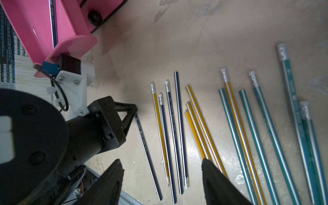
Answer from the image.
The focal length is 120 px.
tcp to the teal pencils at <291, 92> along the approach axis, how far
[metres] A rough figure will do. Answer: 0.06 m.
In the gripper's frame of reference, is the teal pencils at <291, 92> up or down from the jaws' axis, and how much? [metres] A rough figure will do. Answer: Up by 0.04 m.
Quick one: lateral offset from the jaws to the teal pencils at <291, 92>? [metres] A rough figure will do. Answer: Right by 0.14 m.
